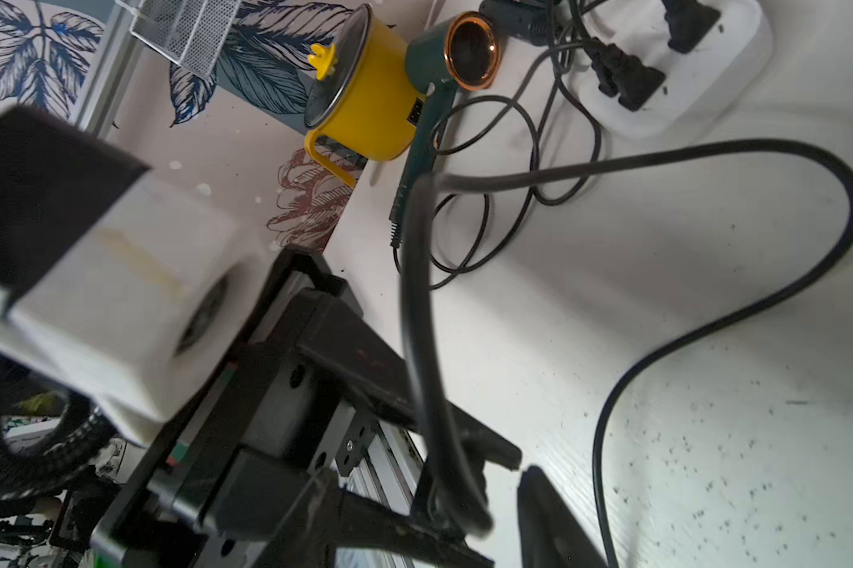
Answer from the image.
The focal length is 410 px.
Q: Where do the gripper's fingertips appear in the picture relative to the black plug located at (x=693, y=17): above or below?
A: below
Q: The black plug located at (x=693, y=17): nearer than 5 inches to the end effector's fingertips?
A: no
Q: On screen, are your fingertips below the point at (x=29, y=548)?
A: no
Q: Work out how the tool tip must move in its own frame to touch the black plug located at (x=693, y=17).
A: 6.2 inches right; 3.9 inches up; 8.5 inches forward
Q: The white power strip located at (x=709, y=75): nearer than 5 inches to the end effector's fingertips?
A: no
